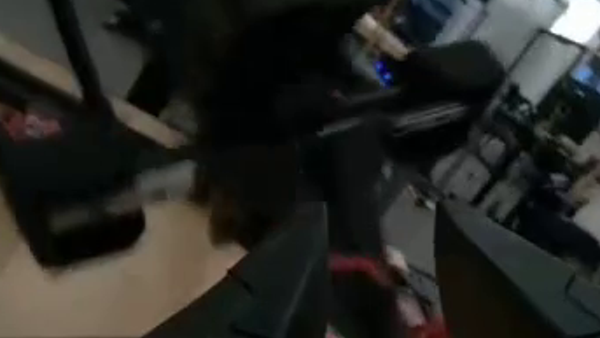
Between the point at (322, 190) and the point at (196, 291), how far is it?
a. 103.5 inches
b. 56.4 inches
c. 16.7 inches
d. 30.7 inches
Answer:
c.
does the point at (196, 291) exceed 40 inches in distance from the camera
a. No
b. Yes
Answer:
a.
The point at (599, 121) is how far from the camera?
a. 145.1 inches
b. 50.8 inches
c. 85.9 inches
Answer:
a.
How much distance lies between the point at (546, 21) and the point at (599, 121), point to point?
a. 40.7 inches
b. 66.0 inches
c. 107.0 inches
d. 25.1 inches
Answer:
b.
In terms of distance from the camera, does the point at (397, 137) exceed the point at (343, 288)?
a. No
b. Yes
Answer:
b.
